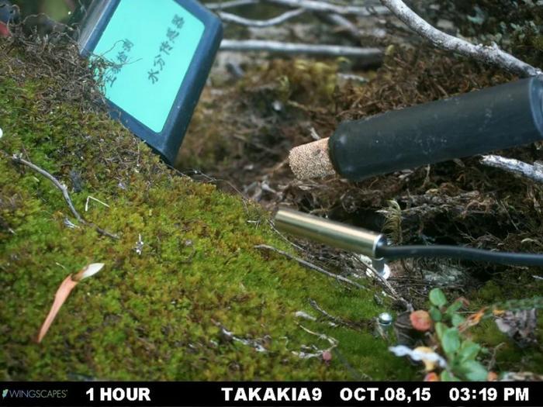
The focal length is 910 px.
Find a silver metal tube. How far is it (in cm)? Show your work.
Pixel: (329, 232)
Edges: (274, 218), (385, 243)
Apparent size = √((385 − 274)² + (243 − 218)²) = 114 px
Physical size ≈ 2.9 cm
Depth = focal length × physical size ÷ apparent size = 910 × 2.9 ÷ 114 = 23.1 cm
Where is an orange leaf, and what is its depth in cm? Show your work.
Pixel: (57, 305)
Edges: (38, 343), (70, 276)
Apparent size = √((70 − 38)² + (343 − 276)²) = 74 px
Physical size ≈ 1.7 cm
Depth = focal length × physical size ÷ apparent size = 910 × 1.7 ÷ 74 = 20.9 cm
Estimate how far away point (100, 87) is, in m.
0.26
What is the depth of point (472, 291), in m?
0.25
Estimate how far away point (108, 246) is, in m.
0.23
